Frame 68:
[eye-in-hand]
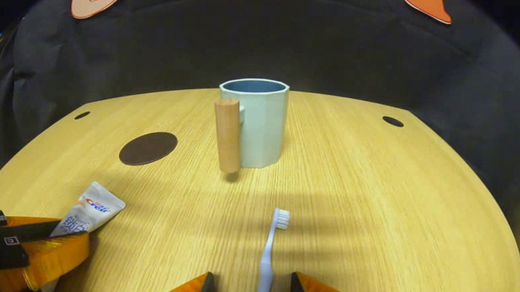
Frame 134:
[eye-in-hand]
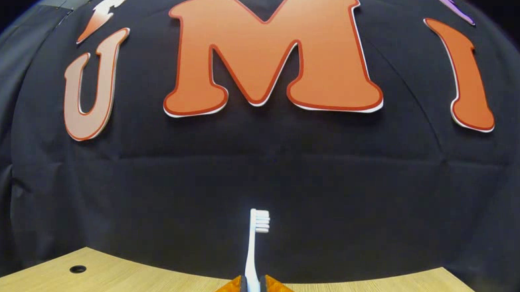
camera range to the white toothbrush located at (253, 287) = 105 millimetres
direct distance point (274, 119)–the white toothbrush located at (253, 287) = 270 millimetres
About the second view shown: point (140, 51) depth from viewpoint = 358 millimetres
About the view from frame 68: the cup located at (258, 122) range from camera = 192 millimetres
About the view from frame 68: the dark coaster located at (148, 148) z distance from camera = 265 millimetres
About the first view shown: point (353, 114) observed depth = 424 millimetres
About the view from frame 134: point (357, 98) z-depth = 302 millimetres
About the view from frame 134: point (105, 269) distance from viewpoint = 333 millimetres
